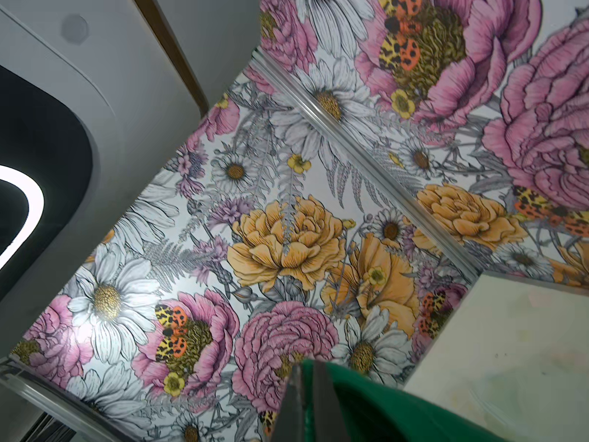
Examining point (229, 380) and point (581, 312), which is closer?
point (581, 312)

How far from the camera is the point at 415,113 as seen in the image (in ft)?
1.65

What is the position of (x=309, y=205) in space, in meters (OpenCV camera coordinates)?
(0.047, -0.040, 0.747)

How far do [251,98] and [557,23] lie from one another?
0.64m

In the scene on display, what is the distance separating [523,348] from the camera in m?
0.52

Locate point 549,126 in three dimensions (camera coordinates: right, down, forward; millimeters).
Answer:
(369, -127, 340)

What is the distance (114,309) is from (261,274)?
39.9 cm

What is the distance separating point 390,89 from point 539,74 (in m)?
0.24

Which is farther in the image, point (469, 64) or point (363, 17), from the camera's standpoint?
point (363, 17)

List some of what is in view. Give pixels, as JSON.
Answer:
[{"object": "cloth", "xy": [376, 413]}]

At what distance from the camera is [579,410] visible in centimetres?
38.5

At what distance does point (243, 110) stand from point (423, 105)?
482 millimetres

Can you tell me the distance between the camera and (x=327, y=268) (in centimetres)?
74.8

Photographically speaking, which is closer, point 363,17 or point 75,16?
point 363,17

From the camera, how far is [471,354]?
603 mm

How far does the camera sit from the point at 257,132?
737 mm

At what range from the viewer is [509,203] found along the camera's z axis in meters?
0.50

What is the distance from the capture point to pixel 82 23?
1303mm
